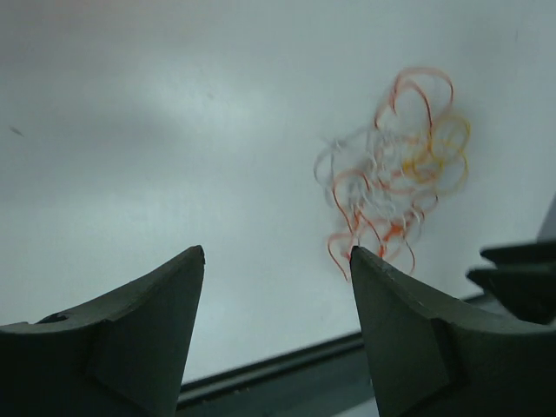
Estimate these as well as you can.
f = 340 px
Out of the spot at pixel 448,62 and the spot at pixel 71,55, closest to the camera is the spot at pixel 71,55.
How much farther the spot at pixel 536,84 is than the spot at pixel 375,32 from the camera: 0.15 metres.
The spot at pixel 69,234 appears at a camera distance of 0.26 metres.
